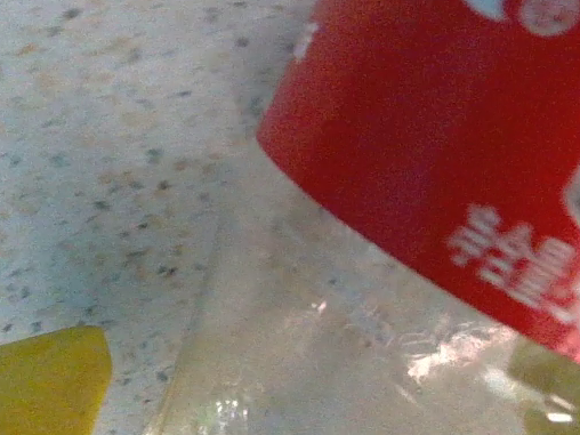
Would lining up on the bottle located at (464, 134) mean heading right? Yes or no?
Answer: Yes.
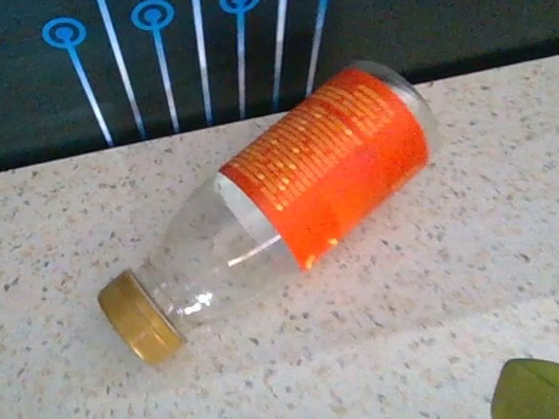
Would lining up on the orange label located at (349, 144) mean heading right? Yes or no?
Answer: Yes.
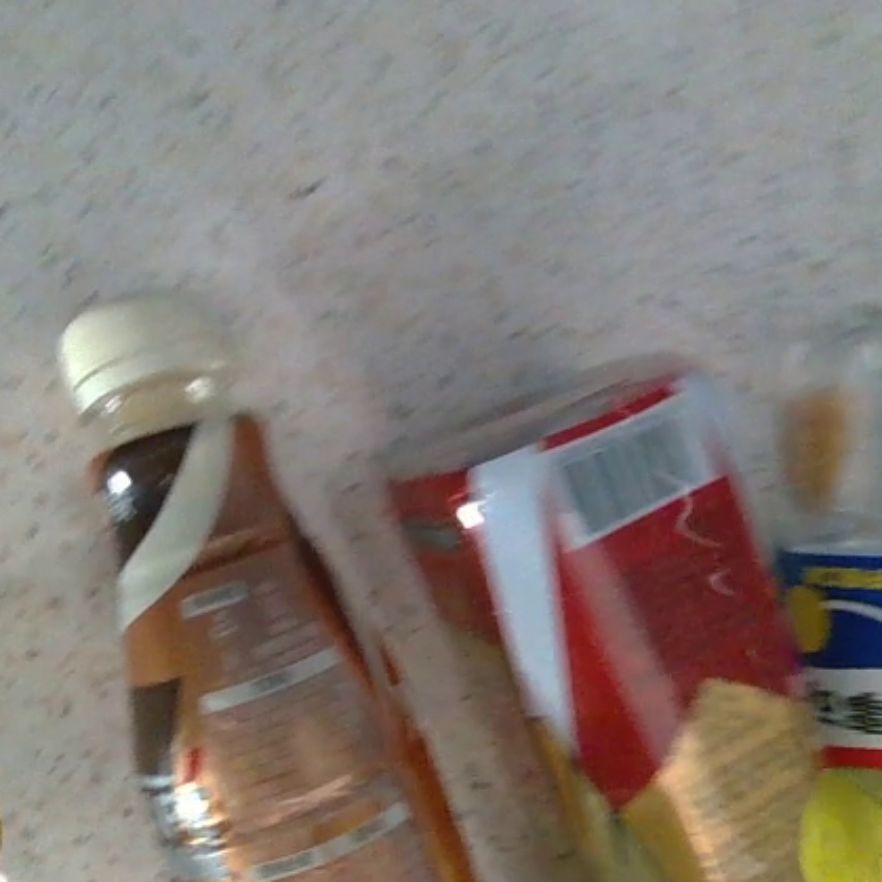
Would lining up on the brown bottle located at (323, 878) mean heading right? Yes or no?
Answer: No.
